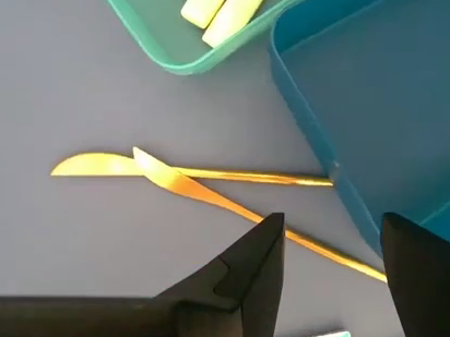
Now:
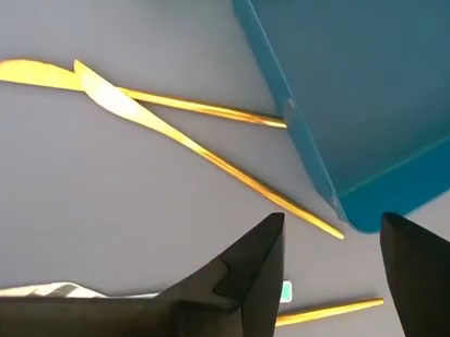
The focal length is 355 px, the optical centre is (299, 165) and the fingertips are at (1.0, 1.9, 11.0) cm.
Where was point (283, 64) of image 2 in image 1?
[324, 125]
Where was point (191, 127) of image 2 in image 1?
[242, 195]
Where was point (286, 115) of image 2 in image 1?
[332, 173]
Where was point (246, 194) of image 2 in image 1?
[303, 253]
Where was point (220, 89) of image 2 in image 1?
[267, 157]
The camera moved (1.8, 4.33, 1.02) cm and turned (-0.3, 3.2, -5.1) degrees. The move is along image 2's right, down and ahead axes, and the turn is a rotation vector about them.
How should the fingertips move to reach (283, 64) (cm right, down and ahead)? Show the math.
Match in image 1: (324, 125)
Lens distortion: small
With the camera's turn undone = (324, 125) rotated by (0.3, -3.2, 5.1) degrees = (308, 125)
Disparity in y = 125 - 64 = 61 px
Pixels from centre = 125 - 165 = -40 px
Depth = (focal length · move down - pixels from centre · move ahead) / disparity = (355 · 4.33 - (-40) · 1.02) / 61 = (1537.15 - (-40.8)) / 61 = 1577.95 / 61 = 25.9 cm
Right of the camera = (x - centre x) · depth / focal length = (283 - 299) · 25.9 / 355 = -1.2 cm
Down from the camera = (y - centre y) · depth / focal length = (64 - 165) · 25.9 / 355 = -7.4 cm
Offset = (right, down, depth) - fingertips = (-1.2, -7.4, 25.9) - (1.0, 1.9, 11.0) = (-2.2, -9.3, 14.9) cm
Between the fingers? no
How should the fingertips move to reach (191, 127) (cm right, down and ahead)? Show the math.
Match in image 1: (242, 195)
Lens distortion: small
With the camera's turn undone = (242, 195) rotated by (0.3, -3.2, 5.1) degrees = (219, 187)
Disparity in y = 187 - 127 = 60 px
Pixels from centre = 187 - 165 = 22 px
Depth = (focal length · move down - pixels from centre · move ahead) / disparity = (355 · 4.33 - 22 · 1.02) / 60 = (1537.15 - 22.44) / 60 = 1514.71 / 60 = 25.2 cm
Right of the camera = (x - centre x) · depth / focal length = (191 - 299) · 25.2 / 355 = -7.7 cm
Down from the camera = (y - centre y) · depth / focal length = (127 - 165) · 25.2 / 355 = -2.7 cm
Offset = (right, down, depth) - fingertips = (-7.7, -2.7, 25.2) - (1.0, 1.9, 11.0) = (-8.7, -4.6, 14.2) cm
Between the fingers? no
